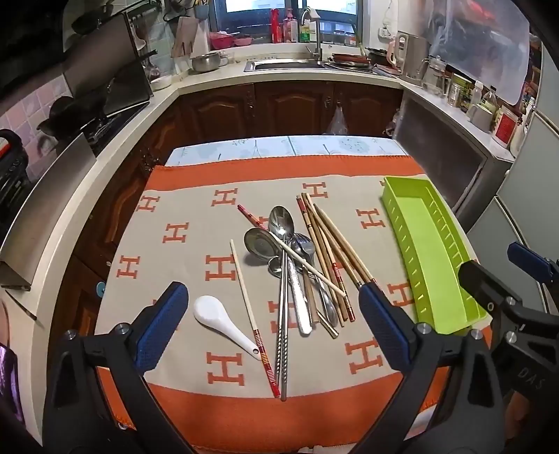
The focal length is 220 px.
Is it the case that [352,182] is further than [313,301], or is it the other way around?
[352,182]

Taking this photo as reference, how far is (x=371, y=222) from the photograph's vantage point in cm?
35.4

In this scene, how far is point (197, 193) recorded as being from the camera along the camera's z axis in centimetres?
42.1

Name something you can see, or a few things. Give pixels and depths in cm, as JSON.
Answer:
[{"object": "single pale chopstick", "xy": [245, 300], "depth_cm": 27.2}, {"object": "stove", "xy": [103, 132], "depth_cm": 51.1}, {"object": "white ceramic spoon", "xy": [218, 320], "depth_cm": 24.2}, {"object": "empty lime-green tray", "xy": [428, 251], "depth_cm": 30.1}]

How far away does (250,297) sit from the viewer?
279mm

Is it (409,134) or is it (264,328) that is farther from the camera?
(409,134)

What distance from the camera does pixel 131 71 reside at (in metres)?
0.564

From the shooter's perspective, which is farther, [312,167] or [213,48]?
[213,48]

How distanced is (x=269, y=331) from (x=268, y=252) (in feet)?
0.371

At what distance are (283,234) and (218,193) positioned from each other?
6.59 inches

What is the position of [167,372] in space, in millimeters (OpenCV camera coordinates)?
(-138, 199, 204)

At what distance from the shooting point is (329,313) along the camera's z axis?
0.255 meters

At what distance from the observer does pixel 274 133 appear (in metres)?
0.998

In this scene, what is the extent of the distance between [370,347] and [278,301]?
140mm

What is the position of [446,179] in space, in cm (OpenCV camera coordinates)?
(68.8, -15.9, 64.2)

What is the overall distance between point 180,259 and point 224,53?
1319mm

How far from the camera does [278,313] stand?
0.855 ft

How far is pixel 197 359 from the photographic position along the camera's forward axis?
220 millimetres
